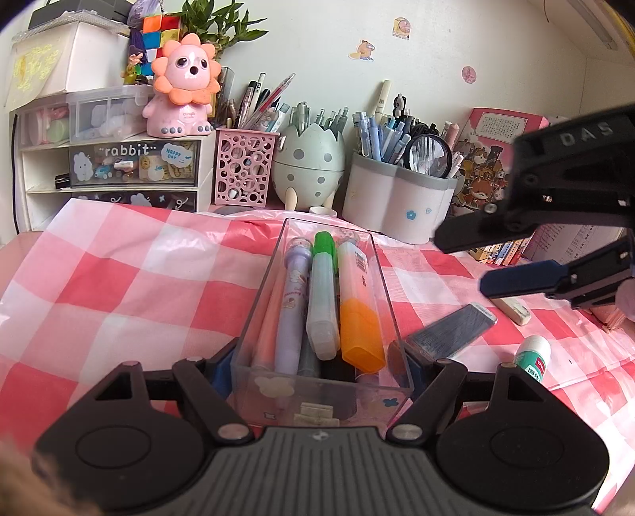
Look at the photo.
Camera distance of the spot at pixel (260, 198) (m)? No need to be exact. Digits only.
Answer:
0.36
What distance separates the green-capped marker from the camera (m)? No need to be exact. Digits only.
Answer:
0.16
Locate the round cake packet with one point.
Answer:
Round cake packet not visible
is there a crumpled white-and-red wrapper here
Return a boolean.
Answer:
False
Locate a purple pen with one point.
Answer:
(291, 309)
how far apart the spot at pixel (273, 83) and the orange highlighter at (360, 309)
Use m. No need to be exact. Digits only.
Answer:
0.34
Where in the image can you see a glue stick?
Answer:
(533, 355)
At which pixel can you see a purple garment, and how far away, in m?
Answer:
No purple garment in view
